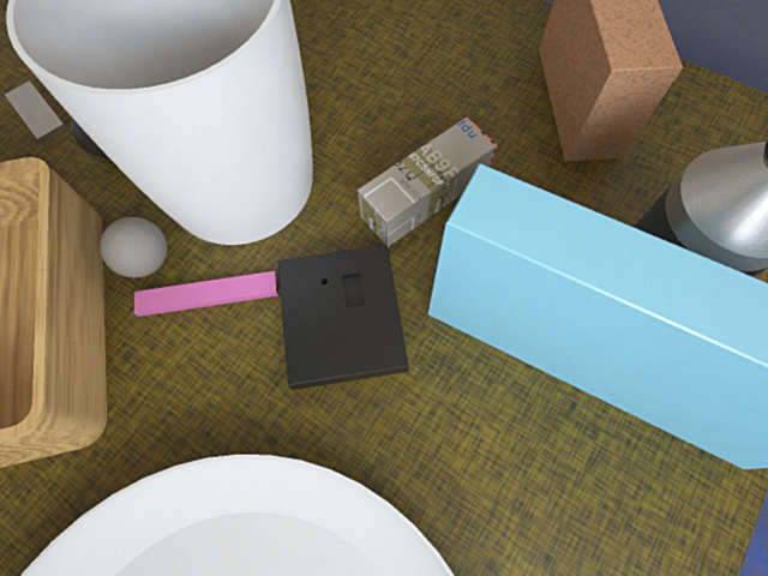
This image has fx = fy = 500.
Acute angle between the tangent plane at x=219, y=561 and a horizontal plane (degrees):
0 deg
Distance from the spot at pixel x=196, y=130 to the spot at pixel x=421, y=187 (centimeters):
15.6 cm
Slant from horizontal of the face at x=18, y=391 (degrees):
0 deg
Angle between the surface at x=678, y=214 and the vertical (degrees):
0 deg
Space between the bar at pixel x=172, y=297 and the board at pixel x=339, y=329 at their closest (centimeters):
0.5 cm
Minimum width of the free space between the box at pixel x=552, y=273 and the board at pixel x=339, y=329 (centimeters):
2.1 cm
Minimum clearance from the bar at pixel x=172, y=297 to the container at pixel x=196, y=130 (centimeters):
2.9 cm
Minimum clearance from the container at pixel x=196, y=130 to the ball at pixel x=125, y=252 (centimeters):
1.1 cm
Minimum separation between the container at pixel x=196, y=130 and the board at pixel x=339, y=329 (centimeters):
2.8 cm
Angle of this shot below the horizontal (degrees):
68 deg
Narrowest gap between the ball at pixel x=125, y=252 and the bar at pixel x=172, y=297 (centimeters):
1.0 cm
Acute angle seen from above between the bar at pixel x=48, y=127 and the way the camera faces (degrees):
39 deg
